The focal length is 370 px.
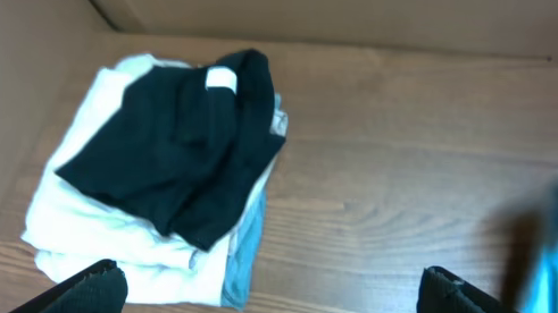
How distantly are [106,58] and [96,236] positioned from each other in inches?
13.87

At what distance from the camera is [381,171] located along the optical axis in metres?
0.48

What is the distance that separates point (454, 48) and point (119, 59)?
0.53 meters

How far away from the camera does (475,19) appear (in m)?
0.48

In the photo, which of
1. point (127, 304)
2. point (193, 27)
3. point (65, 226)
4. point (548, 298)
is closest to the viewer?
point (548, 298)

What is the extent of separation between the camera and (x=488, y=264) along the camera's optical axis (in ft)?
1.36

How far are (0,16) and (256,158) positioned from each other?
1.306ft

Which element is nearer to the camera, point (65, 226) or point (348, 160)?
point (65, 226)

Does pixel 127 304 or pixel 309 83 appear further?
pixel 309 83

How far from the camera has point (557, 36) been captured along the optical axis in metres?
0.48

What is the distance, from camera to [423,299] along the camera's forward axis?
0.10 metres

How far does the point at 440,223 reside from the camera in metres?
0.44

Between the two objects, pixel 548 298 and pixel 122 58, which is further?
pixel 122 58

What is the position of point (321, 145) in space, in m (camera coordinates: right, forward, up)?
(0.057, 0.502, 0.015)

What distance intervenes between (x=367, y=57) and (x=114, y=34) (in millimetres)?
439

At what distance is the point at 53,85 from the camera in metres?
0.57

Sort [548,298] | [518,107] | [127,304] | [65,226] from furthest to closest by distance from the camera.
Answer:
1. [518,107]
2. [127,304]
3. [65,226]
4. [548,298]

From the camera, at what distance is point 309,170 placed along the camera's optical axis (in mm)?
488

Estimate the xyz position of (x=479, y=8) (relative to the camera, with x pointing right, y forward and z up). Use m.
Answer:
(0.250, 0.459, 0.185)

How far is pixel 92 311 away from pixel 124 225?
0.34m

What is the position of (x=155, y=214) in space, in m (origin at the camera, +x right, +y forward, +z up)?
(-0.115, 0.342, -0.054)

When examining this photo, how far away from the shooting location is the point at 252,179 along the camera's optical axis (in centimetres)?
39.3

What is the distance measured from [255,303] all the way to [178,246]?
12.1 centimetres
